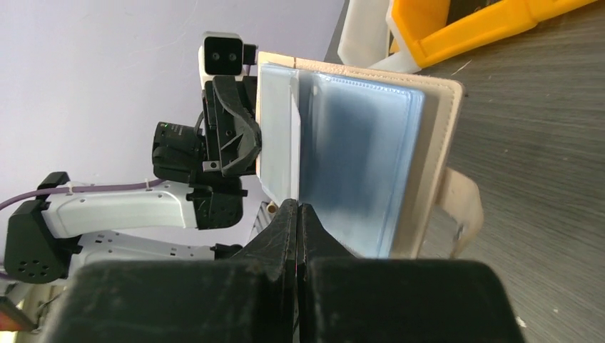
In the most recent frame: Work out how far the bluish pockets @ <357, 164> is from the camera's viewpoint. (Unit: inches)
6.1 inches
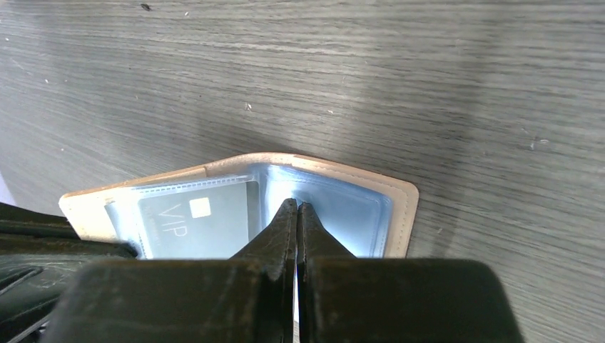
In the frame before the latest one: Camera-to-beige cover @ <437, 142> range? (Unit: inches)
5.0 inches
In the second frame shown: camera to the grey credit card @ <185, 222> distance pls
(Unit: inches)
5.6 inches
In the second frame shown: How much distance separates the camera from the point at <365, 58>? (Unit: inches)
4.5 inches
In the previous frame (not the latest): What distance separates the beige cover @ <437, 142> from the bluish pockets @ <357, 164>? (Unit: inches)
1.6 inches
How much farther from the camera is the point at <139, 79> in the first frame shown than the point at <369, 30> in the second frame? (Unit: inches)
22.1 inches
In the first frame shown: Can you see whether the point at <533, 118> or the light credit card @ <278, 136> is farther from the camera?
the point at <533, 118>
